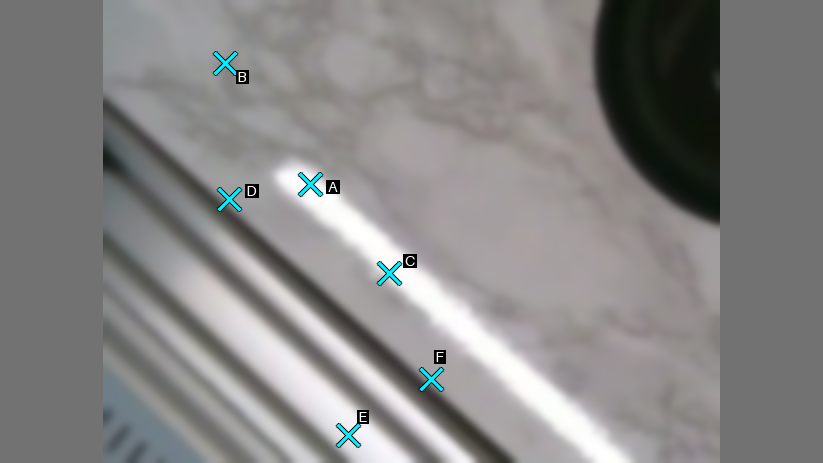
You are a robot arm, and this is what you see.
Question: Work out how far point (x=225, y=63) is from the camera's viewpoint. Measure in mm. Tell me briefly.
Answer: The distance from the camera to point (x=225, y=63) is 352 millimetres.

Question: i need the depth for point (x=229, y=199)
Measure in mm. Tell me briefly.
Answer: Along the camera's viewing axis, point (x=229, y=199) is 356 millimetres out.

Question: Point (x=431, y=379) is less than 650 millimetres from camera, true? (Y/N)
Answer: Y

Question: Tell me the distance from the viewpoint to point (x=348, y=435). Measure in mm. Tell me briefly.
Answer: The distance from the camera to point (x=348, y=435) is 348 millimetres.

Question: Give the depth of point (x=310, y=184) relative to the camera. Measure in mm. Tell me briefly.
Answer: The range from the camera to point (x=310, y=184) is 343 millimetres.

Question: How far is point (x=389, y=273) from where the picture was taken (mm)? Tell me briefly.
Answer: Measured from the camera, point (x=389, y=273) is 335 millimetres away.

